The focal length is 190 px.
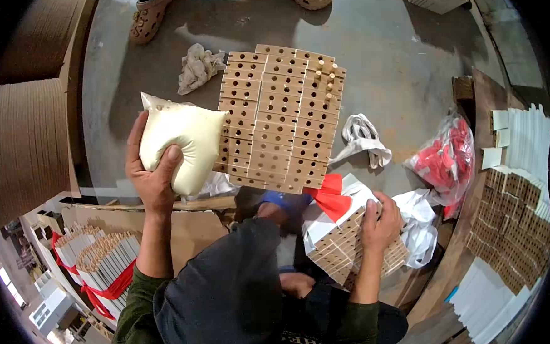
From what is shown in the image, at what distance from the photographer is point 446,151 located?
364mm

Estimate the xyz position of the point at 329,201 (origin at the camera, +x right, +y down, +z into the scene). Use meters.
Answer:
(0.103, 0.055, 0.350)

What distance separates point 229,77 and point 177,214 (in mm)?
349

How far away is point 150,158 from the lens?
18.5cm

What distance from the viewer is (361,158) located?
1.571 feet

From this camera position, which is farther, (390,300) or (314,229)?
(390,300)

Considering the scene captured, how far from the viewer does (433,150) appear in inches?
15.54

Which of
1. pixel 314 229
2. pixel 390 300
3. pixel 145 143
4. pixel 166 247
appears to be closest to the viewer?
pixel 145 143

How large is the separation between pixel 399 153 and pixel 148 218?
608 mm

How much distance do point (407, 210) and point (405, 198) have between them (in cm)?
4.8

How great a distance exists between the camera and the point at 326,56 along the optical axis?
0.809ft

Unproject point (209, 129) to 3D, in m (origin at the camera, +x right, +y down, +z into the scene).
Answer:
(-0.078, -0.051, 0.216)

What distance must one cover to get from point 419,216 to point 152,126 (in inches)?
26.02

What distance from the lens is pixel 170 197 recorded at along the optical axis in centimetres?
22.8

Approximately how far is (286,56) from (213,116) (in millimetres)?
140

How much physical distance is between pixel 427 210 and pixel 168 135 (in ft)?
2.15

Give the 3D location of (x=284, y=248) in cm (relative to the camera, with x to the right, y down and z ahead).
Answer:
(3.2, 24.3, 57.4)

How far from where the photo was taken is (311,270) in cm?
58.0

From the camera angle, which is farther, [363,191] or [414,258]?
[414,258]

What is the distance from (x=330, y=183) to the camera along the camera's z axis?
360 mm

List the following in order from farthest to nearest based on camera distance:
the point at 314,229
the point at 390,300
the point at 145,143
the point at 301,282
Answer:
the point at 390,300 → the point at 301,282 → the point at 314,229 → the point at 145,143

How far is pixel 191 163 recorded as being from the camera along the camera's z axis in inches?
8.32
